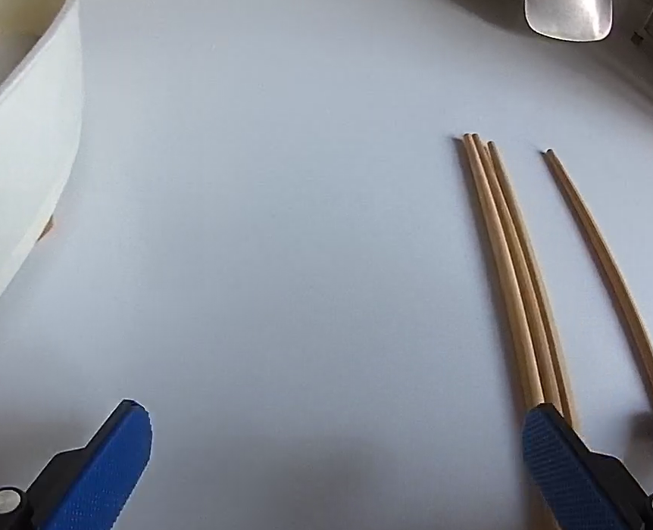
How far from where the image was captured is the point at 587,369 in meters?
0.166

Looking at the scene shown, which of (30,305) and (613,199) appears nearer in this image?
(30,305)

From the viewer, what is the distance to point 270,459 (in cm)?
13.9

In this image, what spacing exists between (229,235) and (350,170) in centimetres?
6.4

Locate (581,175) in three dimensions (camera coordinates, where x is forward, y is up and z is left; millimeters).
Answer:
(231, 51, -143)

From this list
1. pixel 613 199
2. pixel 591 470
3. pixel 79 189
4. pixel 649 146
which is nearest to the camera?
pixel 591 470

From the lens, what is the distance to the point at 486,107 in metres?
0.253

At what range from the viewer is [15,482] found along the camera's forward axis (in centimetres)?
12.0

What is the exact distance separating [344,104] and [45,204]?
156mm

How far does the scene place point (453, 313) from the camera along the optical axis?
175 millimetres

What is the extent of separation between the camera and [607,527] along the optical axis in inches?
2.45

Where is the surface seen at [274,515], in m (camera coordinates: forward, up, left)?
(0.129, -0.077, 0.016)

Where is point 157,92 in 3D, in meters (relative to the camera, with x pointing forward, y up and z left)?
(0.232, 0.095, 0.093)

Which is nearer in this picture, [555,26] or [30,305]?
[30,305]

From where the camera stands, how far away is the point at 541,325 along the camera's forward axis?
17.2 cm

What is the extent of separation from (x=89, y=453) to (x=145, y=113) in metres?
0.189

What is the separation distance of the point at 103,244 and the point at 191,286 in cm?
4.5

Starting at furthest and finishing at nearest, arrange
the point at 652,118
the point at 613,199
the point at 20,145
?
the point at 652,118
the point at 613,199
the point at 20,145

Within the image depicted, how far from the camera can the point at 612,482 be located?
7.0cm

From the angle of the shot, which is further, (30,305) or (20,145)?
(30,305)

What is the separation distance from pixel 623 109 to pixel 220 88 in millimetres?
284

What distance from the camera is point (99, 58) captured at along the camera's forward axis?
0.249m

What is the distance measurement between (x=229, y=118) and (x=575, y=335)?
19.1cm
